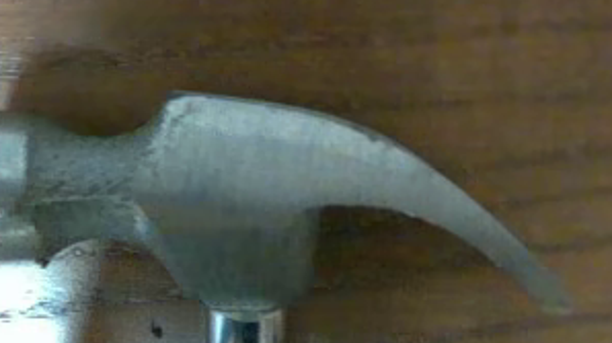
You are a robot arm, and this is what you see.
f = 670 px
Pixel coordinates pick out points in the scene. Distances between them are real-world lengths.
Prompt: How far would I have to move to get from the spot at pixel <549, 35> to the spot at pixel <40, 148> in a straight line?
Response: 59mm

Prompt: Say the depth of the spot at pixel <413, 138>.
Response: 83mm

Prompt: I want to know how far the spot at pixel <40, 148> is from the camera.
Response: 68mm

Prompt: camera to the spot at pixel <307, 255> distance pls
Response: 74mm

